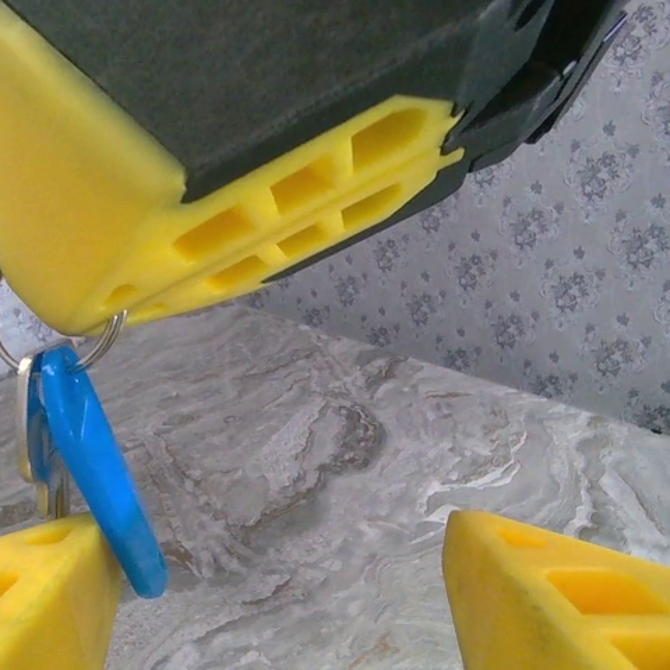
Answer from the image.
the bright blue oblong key at (x=91, y=468) L-R distance from jaws: 1 inch to the left.
Image vertical correction to aim the fingers at the bright blue oblong key at (x=91, y=468): Up.
